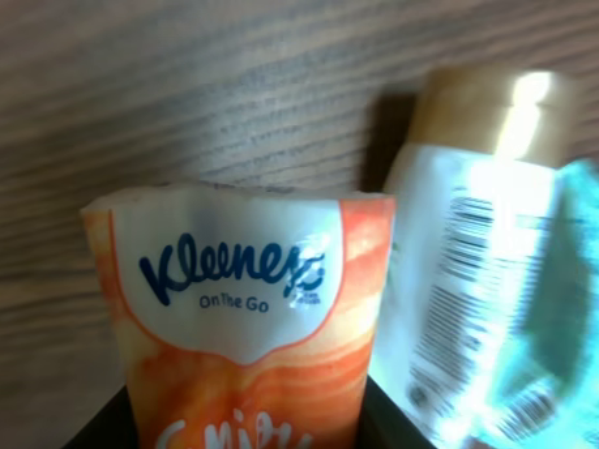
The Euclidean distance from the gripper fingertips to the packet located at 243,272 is 5 centimetres.
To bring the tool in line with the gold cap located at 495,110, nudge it right.
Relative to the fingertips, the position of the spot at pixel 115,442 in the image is lower.
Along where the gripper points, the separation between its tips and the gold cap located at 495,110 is 6 centimetres.
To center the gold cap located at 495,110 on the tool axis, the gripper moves 7 centimetres right and 5 centimetres up.
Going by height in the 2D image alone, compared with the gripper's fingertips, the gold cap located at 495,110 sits higher.
